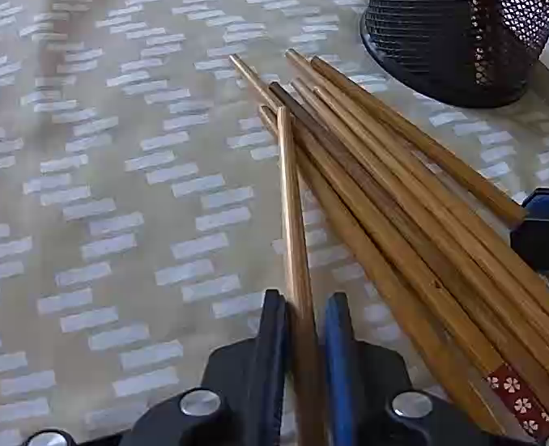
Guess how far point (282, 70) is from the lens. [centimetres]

The depth is 18.5 cm.

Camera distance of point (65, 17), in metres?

Its depth is about 0.191 m.

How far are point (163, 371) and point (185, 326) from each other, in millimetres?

~14 mm

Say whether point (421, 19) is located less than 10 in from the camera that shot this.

Yep

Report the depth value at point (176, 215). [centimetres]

Looks like 14.6 cm.

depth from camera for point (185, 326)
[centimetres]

Estimated at 12.7 cm.

